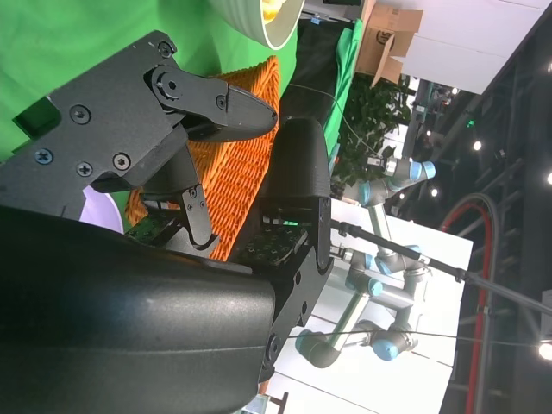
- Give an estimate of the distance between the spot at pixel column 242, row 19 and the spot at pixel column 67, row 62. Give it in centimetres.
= 14.6
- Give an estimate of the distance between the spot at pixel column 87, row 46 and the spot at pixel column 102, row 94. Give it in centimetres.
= 17.9
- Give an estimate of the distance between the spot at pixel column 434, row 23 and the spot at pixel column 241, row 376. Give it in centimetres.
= 244.9
